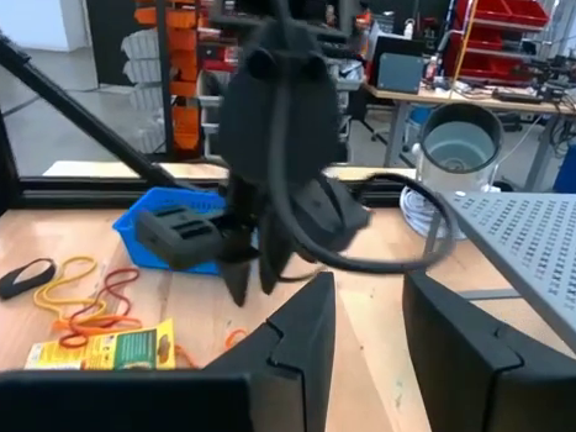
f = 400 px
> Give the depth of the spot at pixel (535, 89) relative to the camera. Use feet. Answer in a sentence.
Relative to the camera, the spot at pixel (535, 89) sits at a depth of 8.5 feet.
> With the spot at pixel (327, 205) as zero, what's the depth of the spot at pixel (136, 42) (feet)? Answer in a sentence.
The range offset of the spot at pixel (136, 42) beyond the spot at pixel (327, 205) is 7.1 feet.
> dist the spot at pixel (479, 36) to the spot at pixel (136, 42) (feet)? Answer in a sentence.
Taking depth into account, the spot at pixel (479, 36) and the spot at pixel (136, 42) are 12.8 feet apart.
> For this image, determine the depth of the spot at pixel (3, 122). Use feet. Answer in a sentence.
The estimated depth of the spot at pixel (3, 122) from the camera is 1.8 feet.
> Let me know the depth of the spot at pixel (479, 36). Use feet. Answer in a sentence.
The distance from the camera to the spot at pixel (479, 36) is 14.7 feet.
